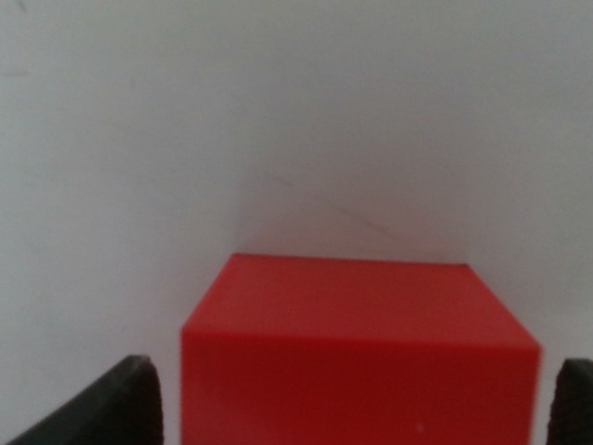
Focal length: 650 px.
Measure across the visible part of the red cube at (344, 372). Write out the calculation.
Physical size: about 6.0 cm
Edge pixels: (182, 372), (539, 372)
Apparent size = 539 - 182 = 357 px
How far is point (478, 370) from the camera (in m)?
0.103
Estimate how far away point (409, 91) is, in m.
0.140
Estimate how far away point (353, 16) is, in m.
0.137
